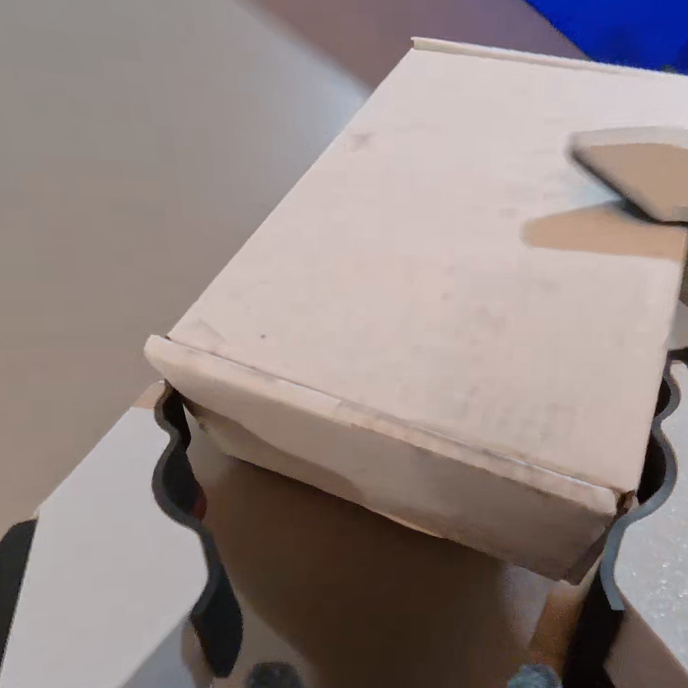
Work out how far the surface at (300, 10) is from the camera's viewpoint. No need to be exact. The surface at (300, 10) sits about 26 cm away.
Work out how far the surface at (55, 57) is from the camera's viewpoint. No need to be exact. The surface at (55, 57) sits about 21 cm away.
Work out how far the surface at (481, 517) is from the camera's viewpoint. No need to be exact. The surface at (481, 517) sits about 10 cm away.
